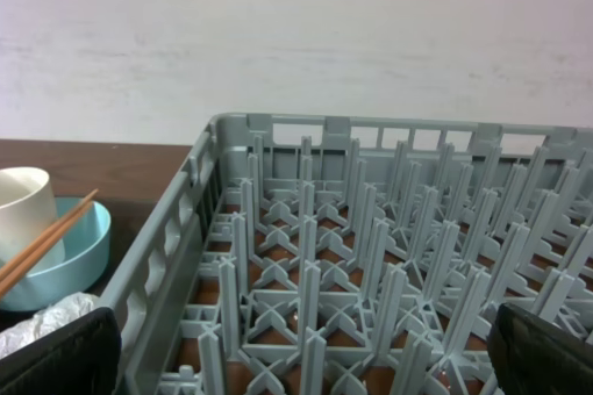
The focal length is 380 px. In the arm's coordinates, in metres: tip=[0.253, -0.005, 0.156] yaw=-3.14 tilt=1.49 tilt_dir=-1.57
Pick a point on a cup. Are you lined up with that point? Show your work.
Cup: at (0, 189)
Where the gripper would land if it went straight down: below the picture
Error right in the picture ≈ -0.249 m
Error up in the picture ≈ 0.209 m
Picture right, in the arm's axes = (cos(yaw), sin(yaw)) = (cos(-3.14), sin(-3.14)) = (-1.000, -0.002)
Picture up, in the arm's axes = (-sin(yaw), cos(yaw)) = (0.002, -1.000)
Move = error right · picture right + error up · picture up = -0.249 · (-1.000, -0.002) + 0.209 · (0.002, -1.000) = (0.249, -0.209) m
New position = tip + move = (0.253, -0.005) + (0.249, -0.209) = (0.502, -0.214) m
Distance to move = √(0.249² + (-0.209)²) = 0.325 m
Lined up (within 0.02 m)? 0.325 ≥ 0.02, so no
